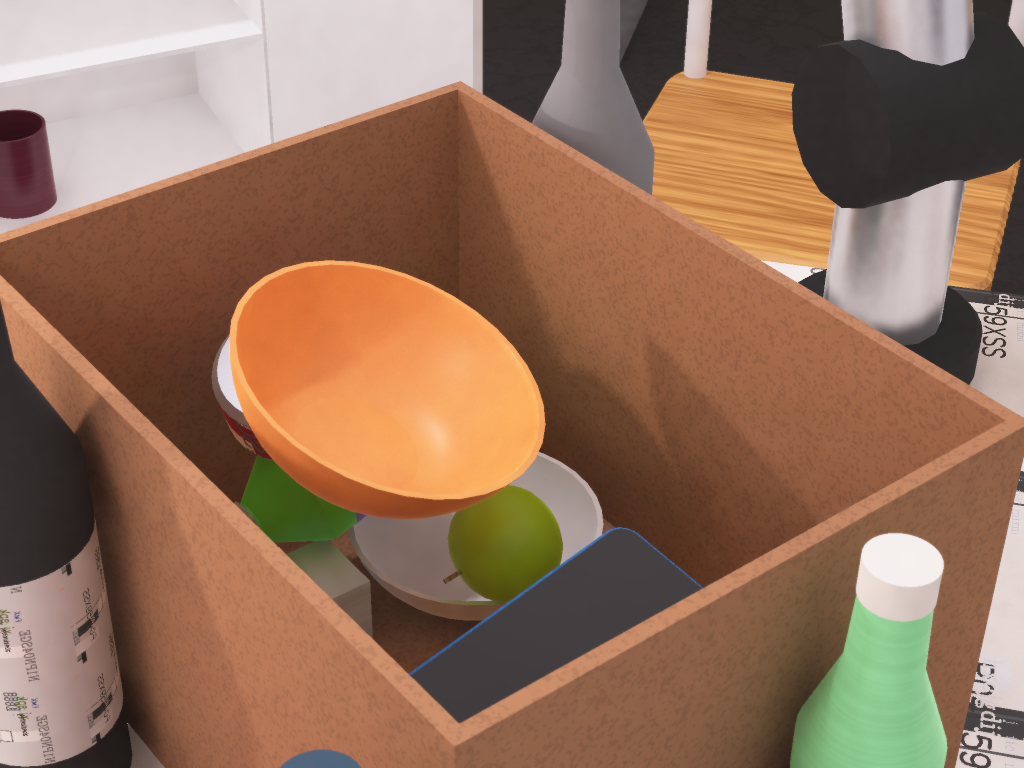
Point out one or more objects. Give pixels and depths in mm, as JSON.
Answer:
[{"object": "bowl", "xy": [382, 390], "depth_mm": 899}]

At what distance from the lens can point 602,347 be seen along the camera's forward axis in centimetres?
98.1

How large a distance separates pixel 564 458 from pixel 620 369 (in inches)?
3.86

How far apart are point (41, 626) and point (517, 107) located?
2490mm

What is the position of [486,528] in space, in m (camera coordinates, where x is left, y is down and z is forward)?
(0.013, 0.071, 0.895)

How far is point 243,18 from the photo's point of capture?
204.4 cm

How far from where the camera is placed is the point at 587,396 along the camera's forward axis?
1.011 meters

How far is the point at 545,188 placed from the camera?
971 millimetres

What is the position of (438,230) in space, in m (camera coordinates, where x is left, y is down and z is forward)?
(0.042, -0.089, 1.047)

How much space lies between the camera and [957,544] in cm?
76.9

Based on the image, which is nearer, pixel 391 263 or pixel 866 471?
pixel 866 471

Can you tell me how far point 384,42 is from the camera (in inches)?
74.31

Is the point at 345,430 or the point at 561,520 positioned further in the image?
the point at 561,520

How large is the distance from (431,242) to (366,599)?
8.84 inches

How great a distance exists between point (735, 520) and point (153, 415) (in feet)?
1.038

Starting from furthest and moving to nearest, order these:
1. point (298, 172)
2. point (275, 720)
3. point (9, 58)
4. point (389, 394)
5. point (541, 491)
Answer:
point (9, 58), point (541, 491), point (298, 172), point (389, 394), point (275, 720)

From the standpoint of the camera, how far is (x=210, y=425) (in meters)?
1.008

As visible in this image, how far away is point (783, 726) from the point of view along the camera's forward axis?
2.453 feet
